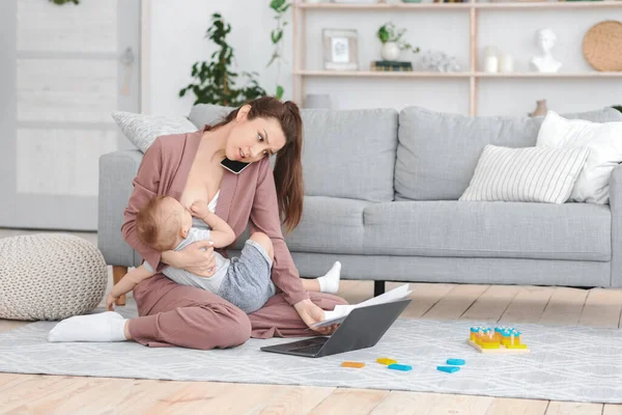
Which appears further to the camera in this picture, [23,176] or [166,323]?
[23,176]

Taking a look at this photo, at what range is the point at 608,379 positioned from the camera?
2.53m

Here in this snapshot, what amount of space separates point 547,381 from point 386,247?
109 centimetres

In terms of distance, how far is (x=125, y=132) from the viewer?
3.96 metres

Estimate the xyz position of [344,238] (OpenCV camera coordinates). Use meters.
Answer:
(0.12, 0.11, 3.52)

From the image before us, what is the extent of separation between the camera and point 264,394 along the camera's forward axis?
2.35 metres

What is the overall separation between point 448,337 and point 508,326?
0.37m

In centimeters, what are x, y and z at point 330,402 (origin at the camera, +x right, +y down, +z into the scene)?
(5, 46, 228)

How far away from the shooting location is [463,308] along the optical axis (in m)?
3.91

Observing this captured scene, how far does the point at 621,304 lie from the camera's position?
409cm

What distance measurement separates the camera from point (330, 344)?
8.95ft

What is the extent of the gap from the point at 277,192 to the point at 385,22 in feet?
10.6

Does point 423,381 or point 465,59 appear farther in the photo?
point 465,59

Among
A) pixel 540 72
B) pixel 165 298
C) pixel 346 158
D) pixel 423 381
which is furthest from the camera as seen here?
pixel 540 72

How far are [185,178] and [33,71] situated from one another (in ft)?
12.5

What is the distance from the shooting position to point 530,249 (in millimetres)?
3371

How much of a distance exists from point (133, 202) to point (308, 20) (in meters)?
3.56

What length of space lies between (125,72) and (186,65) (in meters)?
0.40

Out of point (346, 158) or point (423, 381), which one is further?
point (346, 158)

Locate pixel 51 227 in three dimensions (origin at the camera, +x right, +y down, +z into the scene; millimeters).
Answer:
(-1753, 136, 6547)

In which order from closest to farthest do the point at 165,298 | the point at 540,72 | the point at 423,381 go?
the point at 423,381, the point at 165,298, the point at 540,72

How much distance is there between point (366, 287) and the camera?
4.50 meters

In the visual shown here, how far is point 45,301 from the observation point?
3.34 m
